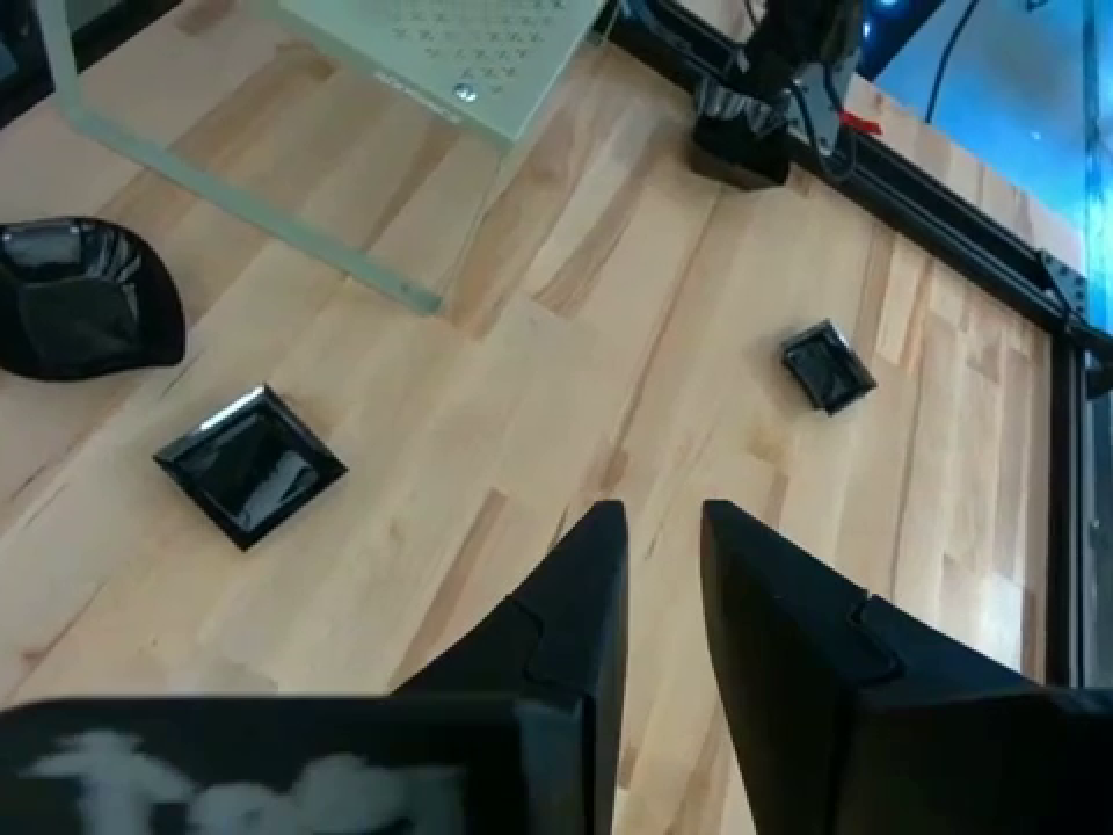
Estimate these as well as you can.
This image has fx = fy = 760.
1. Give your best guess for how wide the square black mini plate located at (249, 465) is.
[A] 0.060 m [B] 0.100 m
A
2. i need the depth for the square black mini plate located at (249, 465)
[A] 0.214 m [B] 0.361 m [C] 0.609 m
B
